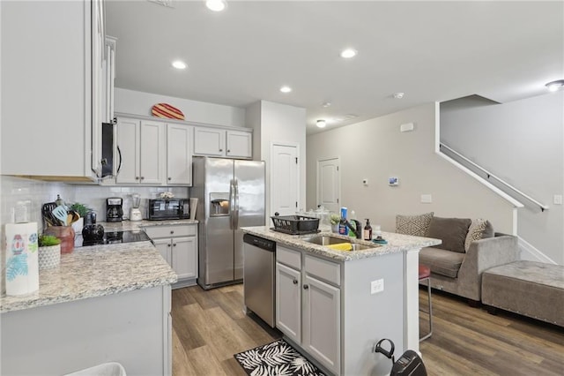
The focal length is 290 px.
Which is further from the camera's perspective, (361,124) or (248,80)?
(361,124)

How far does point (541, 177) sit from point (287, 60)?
411 cm

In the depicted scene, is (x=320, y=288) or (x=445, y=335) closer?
(x=320, y=288)

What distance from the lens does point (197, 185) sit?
4090 millimetres

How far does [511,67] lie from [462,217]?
2067mm

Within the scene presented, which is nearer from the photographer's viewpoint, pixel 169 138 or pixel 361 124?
pixel 169 138

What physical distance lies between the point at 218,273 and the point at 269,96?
2636mm

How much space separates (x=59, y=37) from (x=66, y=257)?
49.8 inches

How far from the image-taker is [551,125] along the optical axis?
4.15m

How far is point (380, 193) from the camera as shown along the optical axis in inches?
214

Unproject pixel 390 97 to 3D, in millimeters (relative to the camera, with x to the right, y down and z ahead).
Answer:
(1632, -1354, 4324)

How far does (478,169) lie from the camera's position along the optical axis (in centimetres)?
493

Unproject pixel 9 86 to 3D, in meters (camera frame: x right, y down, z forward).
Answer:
(-0.98, -0.36, 1.04)

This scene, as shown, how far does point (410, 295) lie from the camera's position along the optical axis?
217 cm

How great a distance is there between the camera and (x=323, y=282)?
2.00 meters

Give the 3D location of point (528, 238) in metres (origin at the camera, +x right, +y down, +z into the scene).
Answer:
(3.75, 0.77, 4.39)

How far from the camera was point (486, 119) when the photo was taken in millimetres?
4867

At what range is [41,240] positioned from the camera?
1.50m

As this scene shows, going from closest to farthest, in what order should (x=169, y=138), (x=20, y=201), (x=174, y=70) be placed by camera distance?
(x=20, y=201) < (x=174, y=70) < (x=169, y=138)

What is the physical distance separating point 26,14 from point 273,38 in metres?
1.93

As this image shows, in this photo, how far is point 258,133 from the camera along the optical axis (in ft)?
14.8

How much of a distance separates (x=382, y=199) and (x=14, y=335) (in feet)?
17.0

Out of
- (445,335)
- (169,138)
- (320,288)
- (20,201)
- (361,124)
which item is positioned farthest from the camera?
(361,124)
